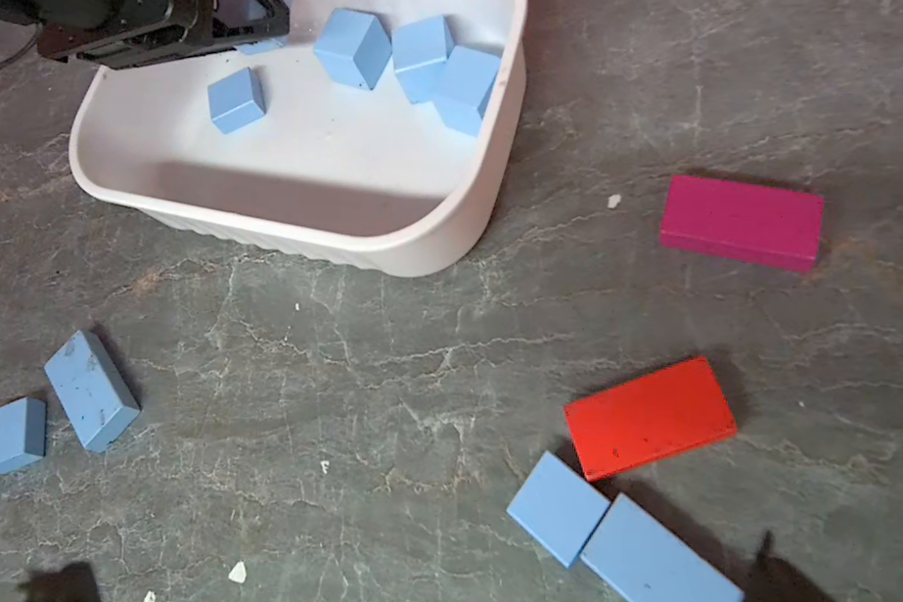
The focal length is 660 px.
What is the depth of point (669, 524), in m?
0.258
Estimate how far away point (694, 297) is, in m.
0.288
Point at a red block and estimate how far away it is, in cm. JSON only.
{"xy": [655, 418], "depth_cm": 26.1}
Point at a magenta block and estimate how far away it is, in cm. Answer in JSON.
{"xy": [728, 217], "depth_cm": 28.3}
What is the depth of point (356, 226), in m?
0.357
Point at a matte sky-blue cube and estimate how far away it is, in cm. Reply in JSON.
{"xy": [558, 507], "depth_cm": 26.0}
